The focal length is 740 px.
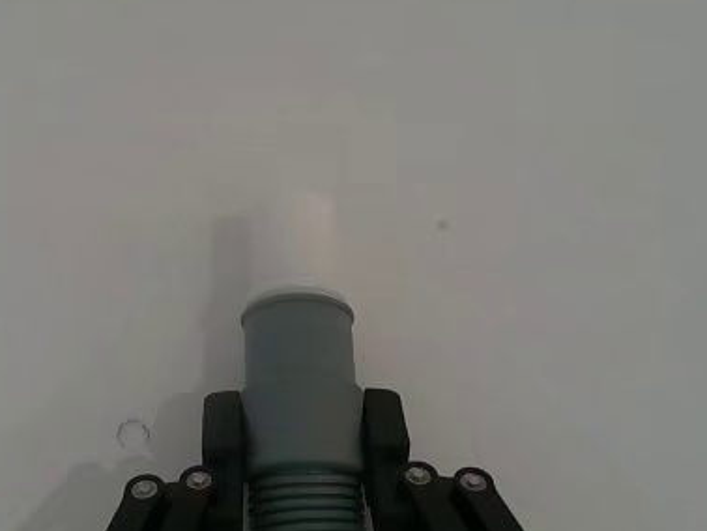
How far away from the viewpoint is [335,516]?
0.485ft

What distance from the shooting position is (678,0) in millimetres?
240

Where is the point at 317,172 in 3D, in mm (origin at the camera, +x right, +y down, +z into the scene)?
(-11, -25, 208)

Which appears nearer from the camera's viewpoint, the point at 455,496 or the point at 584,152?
the point at 455,496

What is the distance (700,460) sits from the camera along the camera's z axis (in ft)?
0.593

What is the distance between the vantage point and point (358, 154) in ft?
0.690

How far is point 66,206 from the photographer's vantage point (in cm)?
19.9

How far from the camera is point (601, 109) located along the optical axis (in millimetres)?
221

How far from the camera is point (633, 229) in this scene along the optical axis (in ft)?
0.678

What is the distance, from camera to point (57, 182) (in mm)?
202

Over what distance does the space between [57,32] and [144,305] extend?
0.095 metres

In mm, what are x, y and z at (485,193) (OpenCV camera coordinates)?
(35, -19, 206)

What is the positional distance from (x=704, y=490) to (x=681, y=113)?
107 millimetres

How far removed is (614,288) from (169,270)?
0.117m

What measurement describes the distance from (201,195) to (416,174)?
6.0cm

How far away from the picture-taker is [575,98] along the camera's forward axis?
0.221m

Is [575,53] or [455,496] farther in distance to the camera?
[575,53]

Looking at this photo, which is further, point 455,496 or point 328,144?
point 328,144

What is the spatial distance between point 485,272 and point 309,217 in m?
0.048

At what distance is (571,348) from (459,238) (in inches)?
1.57

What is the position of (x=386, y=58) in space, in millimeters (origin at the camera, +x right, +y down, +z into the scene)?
(9, -60, 225)
